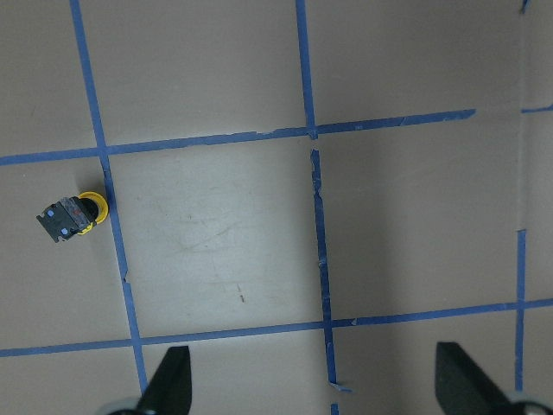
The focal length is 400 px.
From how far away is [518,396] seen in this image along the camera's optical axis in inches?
20.57

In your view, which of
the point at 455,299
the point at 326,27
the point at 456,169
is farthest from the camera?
the point at 455,299

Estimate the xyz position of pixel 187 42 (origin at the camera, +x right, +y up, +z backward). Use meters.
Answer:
(-0.098, 0.180, -0.434)

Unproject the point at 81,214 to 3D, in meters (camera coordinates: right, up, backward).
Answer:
(-0.203, -0.006, -0.413)

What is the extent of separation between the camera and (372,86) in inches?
17.52

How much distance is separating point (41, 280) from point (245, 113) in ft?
1.051

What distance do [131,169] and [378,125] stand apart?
0.286 metres

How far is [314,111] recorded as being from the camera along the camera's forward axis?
1.476ft

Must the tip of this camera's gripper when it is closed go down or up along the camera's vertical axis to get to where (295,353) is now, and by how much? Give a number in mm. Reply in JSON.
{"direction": "down", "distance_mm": 125}

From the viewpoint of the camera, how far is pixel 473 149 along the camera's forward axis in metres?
0.460

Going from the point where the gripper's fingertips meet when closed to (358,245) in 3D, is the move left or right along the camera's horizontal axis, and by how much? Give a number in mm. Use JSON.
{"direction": "right", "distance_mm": 83}

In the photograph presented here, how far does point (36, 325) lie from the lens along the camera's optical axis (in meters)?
0.498

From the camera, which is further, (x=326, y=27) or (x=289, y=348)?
(x=289, y=348)

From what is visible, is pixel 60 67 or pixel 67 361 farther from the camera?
pixel 67 361

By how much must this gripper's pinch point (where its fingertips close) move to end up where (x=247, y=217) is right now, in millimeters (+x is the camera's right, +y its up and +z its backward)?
(-49, 48, -313)

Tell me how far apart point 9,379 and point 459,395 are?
0.582 metres

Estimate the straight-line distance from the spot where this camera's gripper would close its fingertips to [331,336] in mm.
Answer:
363

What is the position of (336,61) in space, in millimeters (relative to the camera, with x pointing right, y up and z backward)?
(63, 162, -440)

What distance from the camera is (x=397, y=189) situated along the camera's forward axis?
468 millimetres

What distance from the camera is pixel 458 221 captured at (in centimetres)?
47.6

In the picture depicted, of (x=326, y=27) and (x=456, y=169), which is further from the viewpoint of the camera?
(x=456, y=169)

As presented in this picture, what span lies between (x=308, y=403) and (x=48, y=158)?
439 mm

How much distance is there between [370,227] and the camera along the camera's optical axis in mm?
477

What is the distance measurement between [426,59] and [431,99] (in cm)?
4.4

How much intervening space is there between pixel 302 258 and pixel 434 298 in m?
0.171

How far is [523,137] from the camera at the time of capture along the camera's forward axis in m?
0.457

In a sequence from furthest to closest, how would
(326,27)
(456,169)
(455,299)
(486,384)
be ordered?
(455,299)
(456,169)
(326,27)
(486,384)
